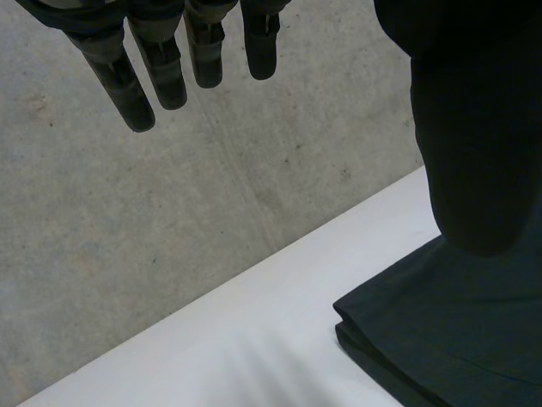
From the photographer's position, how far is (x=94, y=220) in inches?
22.14

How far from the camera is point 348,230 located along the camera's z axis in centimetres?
60.9

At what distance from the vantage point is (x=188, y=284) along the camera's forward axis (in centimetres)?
61.8

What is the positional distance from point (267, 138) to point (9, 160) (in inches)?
16.84

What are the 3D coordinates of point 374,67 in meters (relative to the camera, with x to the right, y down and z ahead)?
(0.229, -0.300, 0.742)

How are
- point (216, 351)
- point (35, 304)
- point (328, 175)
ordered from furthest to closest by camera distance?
point (328, 175)
point (35, 304)
point (216, 351)

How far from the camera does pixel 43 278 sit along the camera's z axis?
539 mm

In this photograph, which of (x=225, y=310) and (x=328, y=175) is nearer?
(x=225, y=310)

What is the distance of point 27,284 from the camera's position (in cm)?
53.2

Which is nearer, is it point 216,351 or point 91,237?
point 216,351

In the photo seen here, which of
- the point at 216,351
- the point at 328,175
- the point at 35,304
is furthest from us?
the point at 328,175

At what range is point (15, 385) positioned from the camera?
0.530 metres

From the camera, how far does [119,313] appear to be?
1.900ft

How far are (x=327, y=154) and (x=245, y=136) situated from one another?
0.181 metres

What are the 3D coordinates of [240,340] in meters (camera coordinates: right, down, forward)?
(-0.038, 0.166, 0.408)

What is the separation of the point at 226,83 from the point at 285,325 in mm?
450

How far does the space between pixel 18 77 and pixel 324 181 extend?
556 millimetres

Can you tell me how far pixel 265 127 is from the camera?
2.168 ft

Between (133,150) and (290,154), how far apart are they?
294mm

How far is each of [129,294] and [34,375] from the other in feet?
0.606

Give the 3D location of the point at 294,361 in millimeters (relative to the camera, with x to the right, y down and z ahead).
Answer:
(22, 153, 324)

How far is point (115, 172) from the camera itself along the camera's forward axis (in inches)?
22.50

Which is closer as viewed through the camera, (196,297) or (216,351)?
(216,351)
